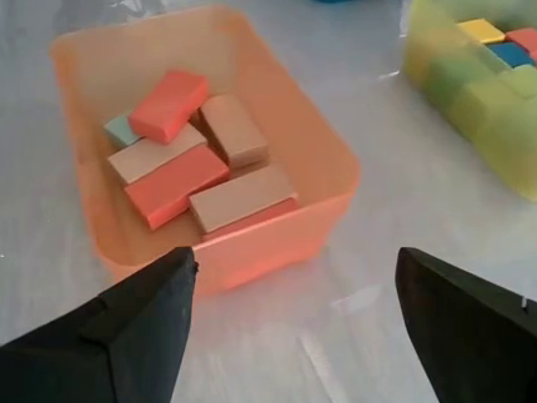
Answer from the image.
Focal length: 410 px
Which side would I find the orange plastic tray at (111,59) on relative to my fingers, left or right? left
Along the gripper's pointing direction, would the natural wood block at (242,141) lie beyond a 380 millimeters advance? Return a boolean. false
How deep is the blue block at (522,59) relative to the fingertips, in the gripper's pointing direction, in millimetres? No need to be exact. 240
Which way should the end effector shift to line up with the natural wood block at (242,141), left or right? left
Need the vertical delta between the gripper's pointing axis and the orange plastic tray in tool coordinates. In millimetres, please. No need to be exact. up: 49
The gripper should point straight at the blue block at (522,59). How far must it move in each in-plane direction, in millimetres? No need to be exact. right: 198, up: 49
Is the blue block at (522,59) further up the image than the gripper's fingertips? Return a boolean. true
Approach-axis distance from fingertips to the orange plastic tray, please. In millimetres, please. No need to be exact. 194
